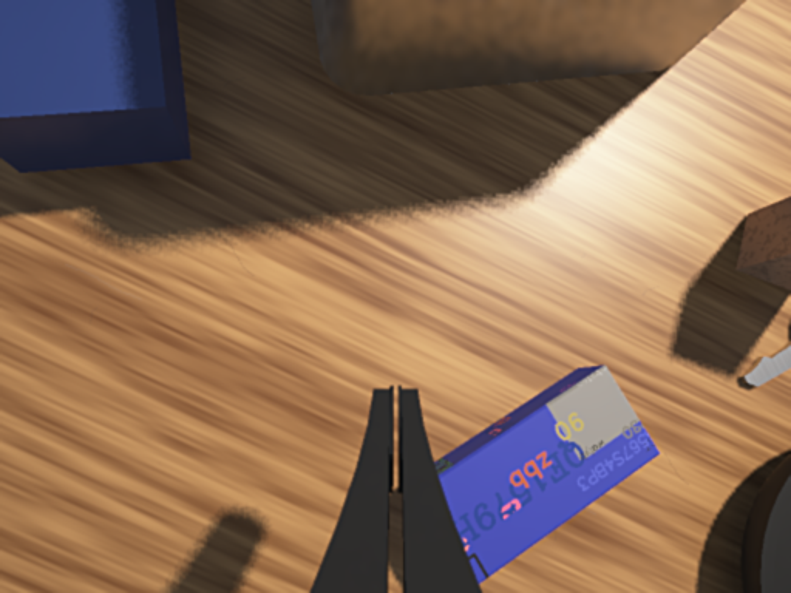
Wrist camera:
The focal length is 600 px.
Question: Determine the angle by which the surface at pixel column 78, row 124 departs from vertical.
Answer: 0 deg.

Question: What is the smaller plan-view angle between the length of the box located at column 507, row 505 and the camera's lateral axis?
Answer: 31 deg.

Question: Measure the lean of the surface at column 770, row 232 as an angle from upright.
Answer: 0 deg.

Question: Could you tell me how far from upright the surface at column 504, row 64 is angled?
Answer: 0 deg.

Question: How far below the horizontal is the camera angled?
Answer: 77 deg.

